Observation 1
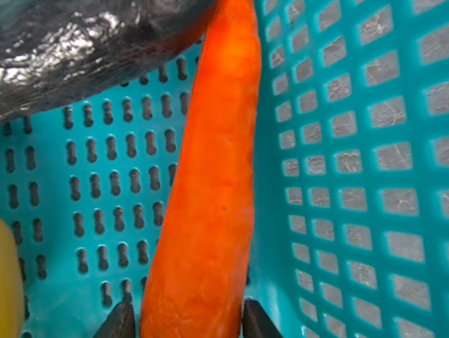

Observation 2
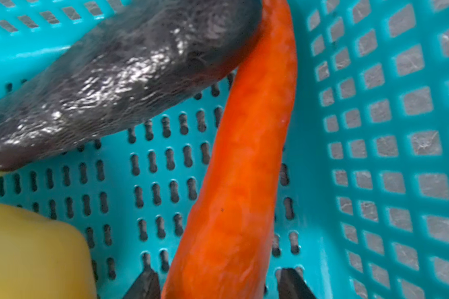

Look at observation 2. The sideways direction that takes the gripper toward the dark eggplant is left.
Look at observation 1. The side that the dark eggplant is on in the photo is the left.
